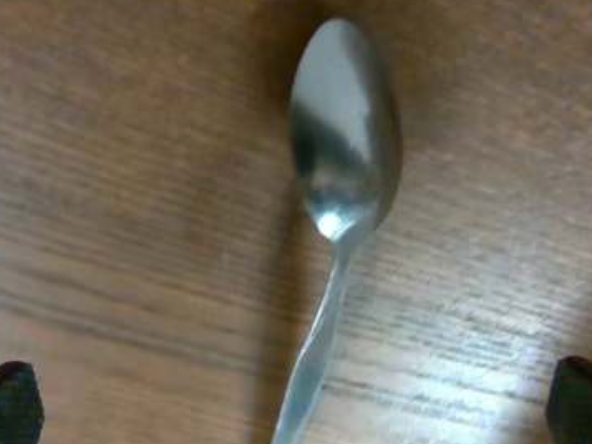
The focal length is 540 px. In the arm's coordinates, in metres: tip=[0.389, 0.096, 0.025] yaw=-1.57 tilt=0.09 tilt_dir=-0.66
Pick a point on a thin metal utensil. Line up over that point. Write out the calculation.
Thin metal utensil: pixel (342, 108)
Going straight down, the gripper lands at: (286, 284)
Offset right in the picture: about 0.010 m
Offset up in the picture: about 0.045 m
Picture right, in the arm's axes = (cos(yaw), sin(yaw)) = (cos(-1.57), sin(-1.57)) = (0.001, -1.000)
Picture up, in the arm's axes = (-sin(yaw), cos(yaw)) = (1.000, 0.001)
Move = offset right * picture right + offset up * picture up = 0.010 * (0.001, -1.000) + 0.045 * (1.000, 0.001) = (0.045, -0.010) m
Target = tip + move = (0.389, 0.096) + (0.045, -0.010) = (0.434, 0.086) m
Length of the move = sqrt(0.045^2 + (-0.010)^2) = 0.046 m
Lined up before moving (within 0.02 m)? 0.046 >= 0.02, so no
